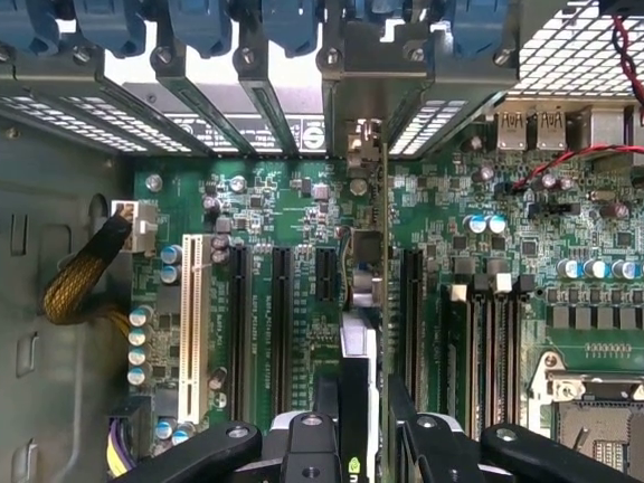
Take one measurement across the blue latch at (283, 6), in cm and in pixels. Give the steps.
Real span ≈ 1.2 cm
Opposite edges: (261, 8), (315, 4)
Apparent span = √((315 - 261)² + (8 - 4)²) = 54 px
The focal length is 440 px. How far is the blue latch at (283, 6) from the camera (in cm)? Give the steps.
Depth = focal length × real span / apparent span = 440 × 1.2 / 54 = 9.8 cm
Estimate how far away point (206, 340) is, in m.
0.208
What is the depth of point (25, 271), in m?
0.153
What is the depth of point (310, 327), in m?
0.213
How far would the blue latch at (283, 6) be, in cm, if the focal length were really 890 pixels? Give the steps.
Depth = focal length × real span / apparent span = 890 × 1.2 / 54 = 19.8 cm
